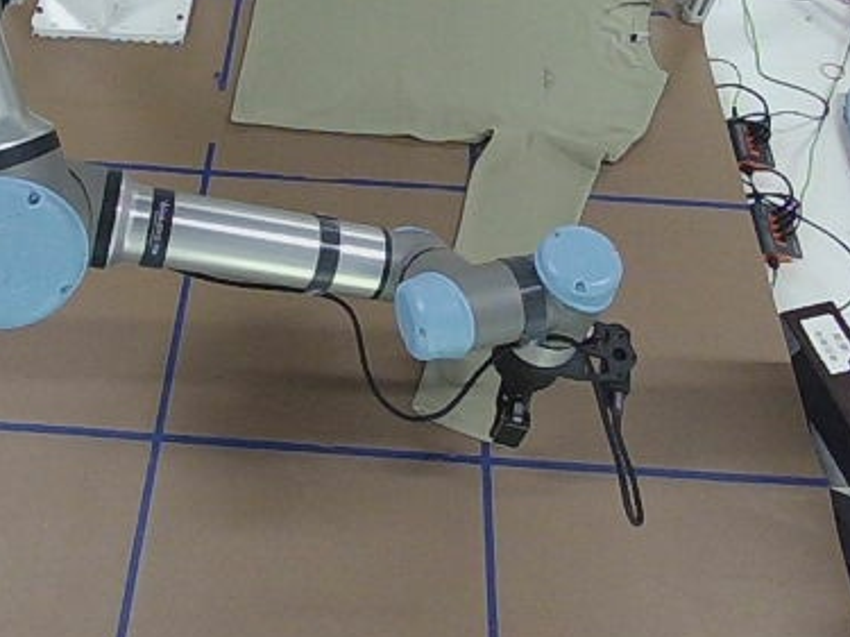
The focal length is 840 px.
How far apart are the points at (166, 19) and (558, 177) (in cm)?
69.3
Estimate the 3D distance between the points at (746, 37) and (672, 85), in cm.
33.2
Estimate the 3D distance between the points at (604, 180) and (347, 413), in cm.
53.1
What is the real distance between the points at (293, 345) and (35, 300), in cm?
52.5
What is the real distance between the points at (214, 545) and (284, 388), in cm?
20.2
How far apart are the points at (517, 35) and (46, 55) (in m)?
0.790
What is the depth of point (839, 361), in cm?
111.1
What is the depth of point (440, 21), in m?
1.446
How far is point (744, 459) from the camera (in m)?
1.006
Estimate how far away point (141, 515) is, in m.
0.969
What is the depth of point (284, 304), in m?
1.125
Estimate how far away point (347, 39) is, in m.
1.416
